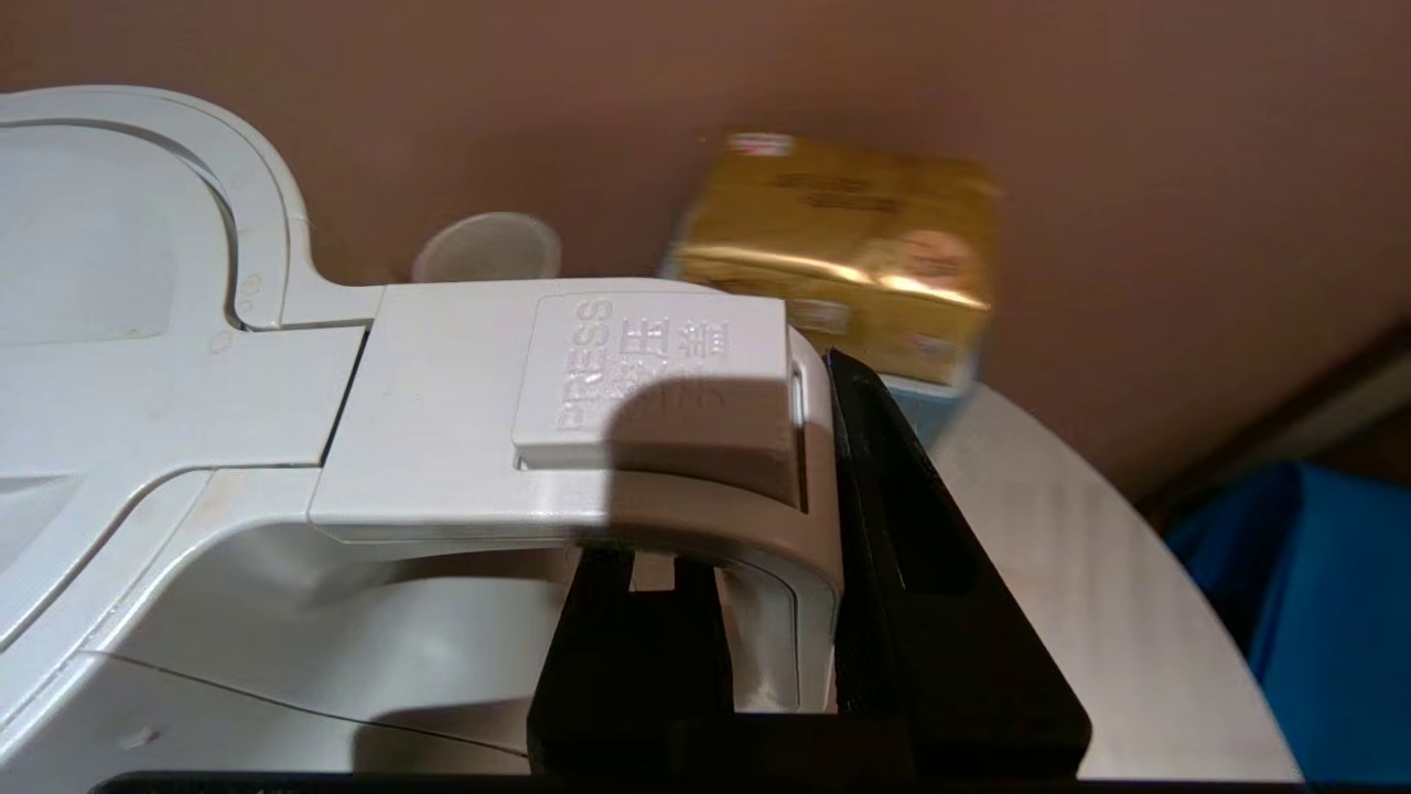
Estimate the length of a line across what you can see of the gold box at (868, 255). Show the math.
True size ~ 12.9 cm
Endpoints: (688, 218), (991, 281)
Size in the image = sqrt((991 - 688)**2 + (281 - 218)**2) = 309 px
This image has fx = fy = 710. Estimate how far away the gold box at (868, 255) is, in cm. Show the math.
Distance = focal length * true size / size in the image = 710 * 12.9 / 309 = 29.6 cm
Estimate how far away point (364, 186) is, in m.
0.42
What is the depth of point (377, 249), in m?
0.46
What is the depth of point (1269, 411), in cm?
61.1
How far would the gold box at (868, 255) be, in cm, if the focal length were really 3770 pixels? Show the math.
Distance = focal length * true size / size in the image = 3770 * 12.9 / 309 = 157.4 cm
